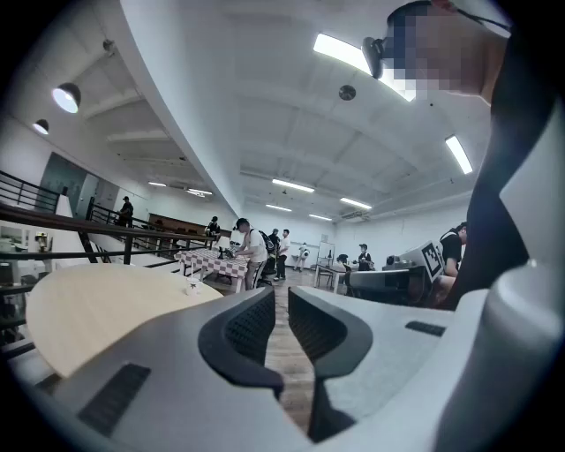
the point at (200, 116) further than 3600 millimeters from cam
no
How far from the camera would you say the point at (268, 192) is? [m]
~6.126 meters
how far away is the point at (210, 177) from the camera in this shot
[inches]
~95.6 inches
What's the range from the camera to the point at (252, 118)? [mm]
~2528 millimeters
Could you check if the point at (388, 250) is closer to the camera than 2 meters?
no
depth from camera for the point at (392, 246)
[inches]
~155.3 inches
